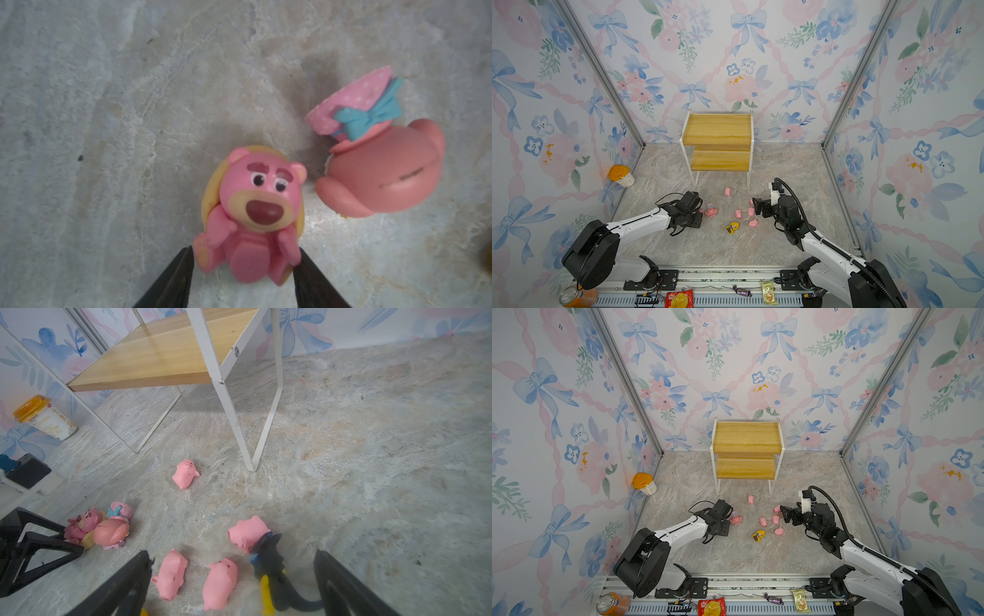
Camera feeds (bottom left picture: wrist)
The physical width of the pig @ x=170, y=574 comes out to 3.3 centimetres.
The photo places the pig @ x=170, y=574 at a depth of 19.9 centimetres.
From the viewpoint of this photo, the black-and-yellow creature @ x=268, y=566 is 16.5 centimetres away.
